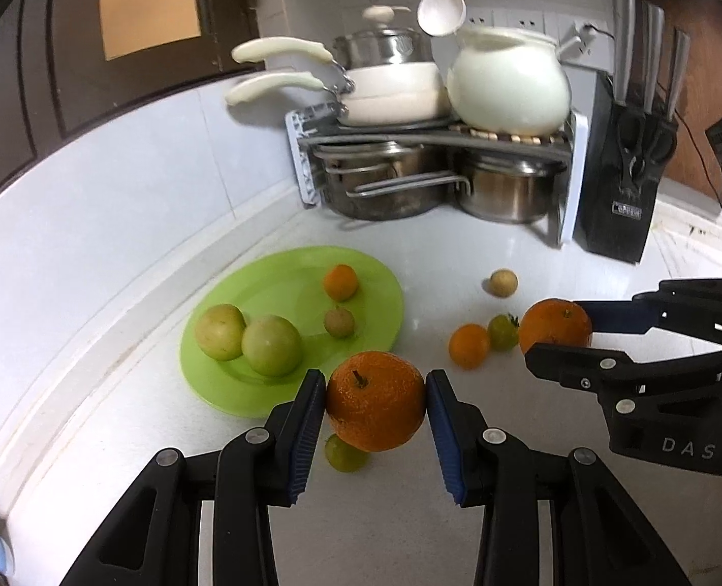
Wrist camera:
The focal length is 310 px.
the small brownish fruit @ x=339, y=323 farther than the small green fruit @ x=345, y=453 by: 9 cm
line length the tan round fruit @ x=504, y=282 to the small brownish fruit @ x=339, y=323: 16 cm
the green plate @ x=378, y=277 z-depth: 31 cm
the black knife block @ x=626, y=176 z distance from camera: 24 cm
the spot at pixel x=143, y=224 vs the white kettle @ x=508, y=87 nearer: the white kettle @ x=508, y=87
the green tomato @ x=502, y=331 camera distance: 23 cm
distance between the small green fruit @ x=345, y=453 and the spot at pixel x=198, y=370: 15 cm
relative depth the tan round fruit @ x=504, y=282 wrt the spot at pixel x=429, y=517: 13 cm
